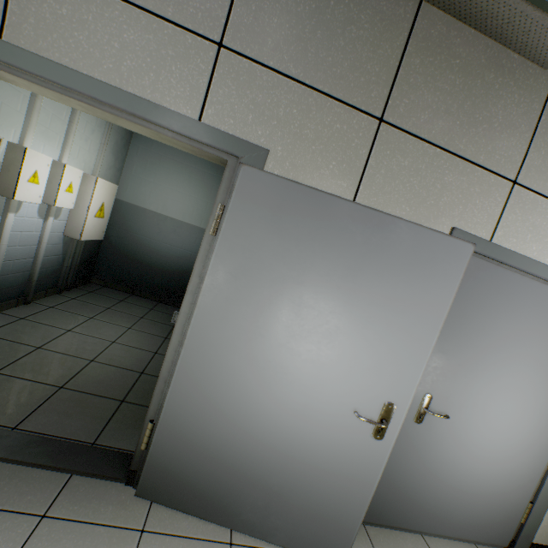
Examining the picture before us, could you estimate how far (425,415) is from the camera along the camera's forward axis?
193cm

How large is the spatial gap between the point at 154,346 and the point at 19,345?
130 cm

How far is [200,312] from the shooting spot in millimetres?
1527

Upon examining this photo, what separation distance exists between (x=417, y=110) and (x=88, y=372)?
3.39 metres

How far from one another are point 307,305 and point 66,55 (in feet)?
5.80

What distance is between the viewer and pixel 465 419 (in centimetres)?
198

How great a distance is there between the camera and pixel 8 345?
8.51ft

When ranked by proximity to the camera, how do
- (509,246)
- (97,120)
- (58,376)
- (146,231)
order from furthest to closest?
(146,231) → (97,120) → (58,376) → (509,246)

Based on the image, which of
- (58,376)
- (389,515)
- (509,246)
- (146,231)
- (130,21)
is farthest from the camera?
(146,231)

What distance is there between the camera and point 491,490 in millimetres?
2102

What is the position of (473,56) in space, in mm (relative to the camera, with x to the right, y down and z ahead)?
(1196, -1304, 1646)

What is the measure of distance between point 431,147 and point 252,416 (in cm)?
194

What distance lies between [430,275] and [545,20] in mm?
1477

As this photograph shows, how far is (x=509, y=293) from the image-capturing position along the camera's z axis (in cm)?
188

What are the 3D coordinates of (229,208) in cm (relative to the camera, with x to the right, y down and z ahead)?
(-24, -35, 148)

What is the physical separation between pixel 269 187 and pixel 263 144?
29 centimetres

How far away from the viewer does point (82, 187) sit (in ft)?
12.2

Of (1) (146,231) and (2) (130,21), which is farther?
(1) (146,231)

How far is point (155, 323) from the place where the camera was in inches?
167

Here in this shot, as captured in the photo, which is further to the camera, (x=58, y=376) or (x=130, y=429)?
(x=58, y=376)

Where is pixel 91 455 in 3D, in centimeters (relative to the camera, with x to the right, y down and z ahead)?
(-119, 118, 179)

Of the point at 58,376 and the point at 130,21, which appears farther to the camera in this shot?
the point at 58,376

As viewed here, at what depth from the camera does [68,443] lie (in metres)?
1.81
